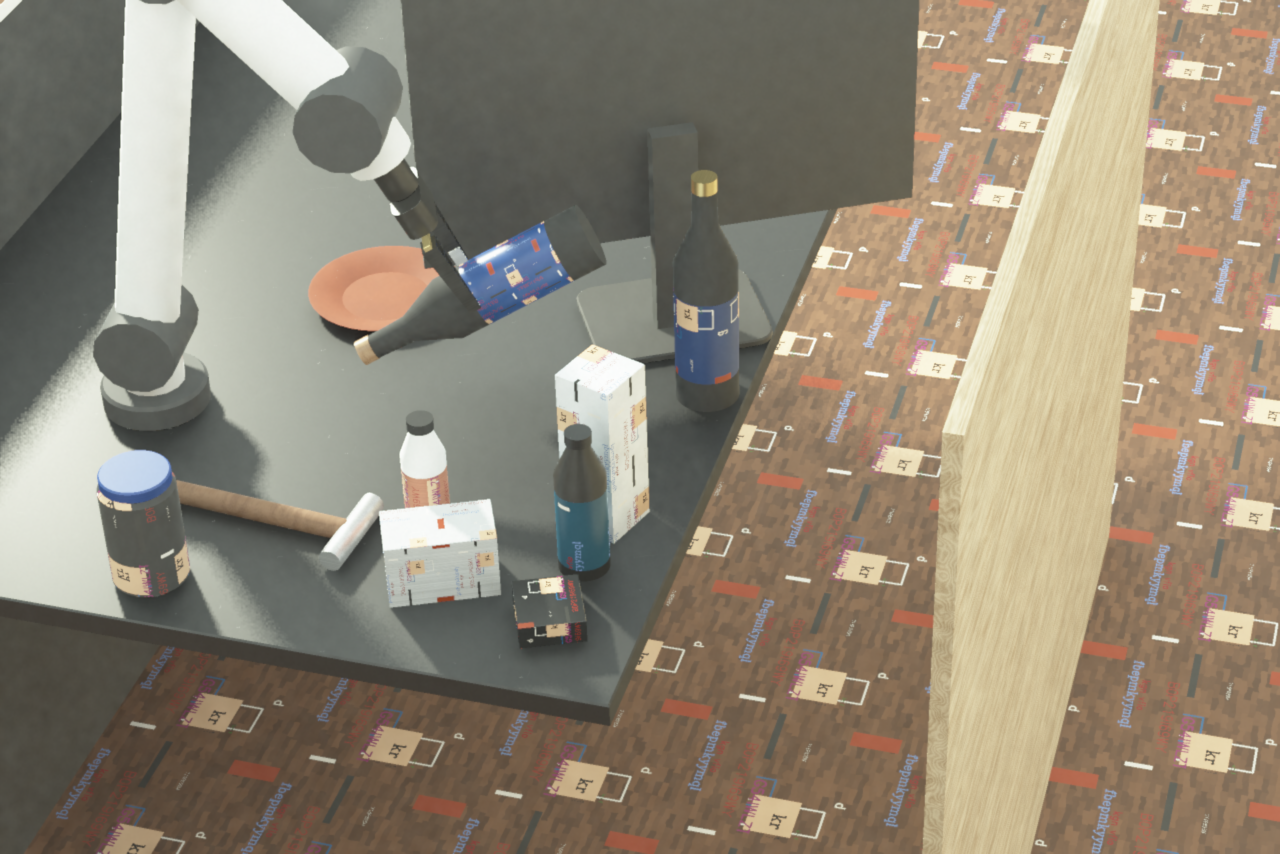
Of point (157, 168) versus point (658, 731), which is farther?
point (658, 731)

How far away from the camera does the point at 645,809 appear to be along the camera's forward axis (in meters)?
3.94

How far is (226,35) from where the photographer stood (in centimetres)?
291.5

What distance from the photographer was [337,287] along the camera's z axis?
136.46 inches

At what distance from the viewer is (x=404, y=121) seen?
150.19 inches

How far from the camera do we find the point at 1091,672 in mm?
4153

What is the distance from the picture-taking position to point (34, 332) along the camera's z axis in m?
3.42

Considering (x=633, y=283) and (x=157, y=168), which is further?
(x=633, y=283)

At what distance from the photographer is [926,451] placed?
4.61 metres

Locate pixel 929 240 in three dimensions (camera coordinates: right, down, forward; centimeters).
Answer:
(54.3, -35.0, 514.0)

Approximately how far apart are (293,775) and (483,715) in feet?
0.98

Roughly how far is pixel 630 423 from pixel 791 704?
1226 mm

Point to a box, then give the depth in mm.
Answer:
(614, 426), 2960 mm

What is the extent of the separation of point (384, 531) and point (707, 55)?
694mm

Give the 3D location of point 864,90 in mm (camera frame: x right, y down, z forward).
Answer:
(268, -401, 3266)

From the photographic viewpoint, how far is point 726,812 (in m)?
3.93

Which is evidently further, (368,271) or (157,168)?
(368,271)

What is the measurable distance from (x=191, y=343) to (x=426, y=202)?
1.661ft
